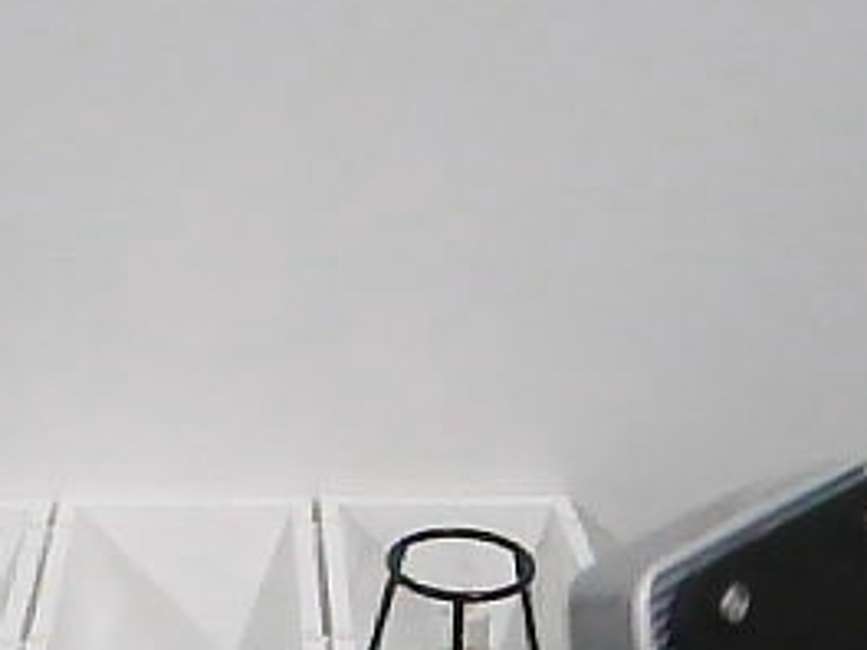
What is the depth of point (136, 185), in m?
0.910
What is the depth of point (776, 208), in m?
0.925
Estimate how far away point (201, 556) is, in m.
0.992
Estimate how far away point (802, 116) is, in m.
0.909
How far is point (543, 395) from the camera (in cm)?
96.7
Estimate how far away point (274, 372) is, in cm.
96.3
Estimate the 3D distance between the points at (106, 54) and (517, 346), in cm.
28.8
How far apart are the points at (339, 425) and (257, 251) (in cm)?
11.7
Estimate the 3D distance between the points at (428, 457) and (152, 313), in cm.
18.9
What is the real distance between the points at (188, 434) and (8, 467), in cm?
11.1
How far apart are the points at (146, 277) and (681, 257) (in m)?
0.309
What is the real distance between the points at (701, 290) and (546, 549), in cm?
17.7
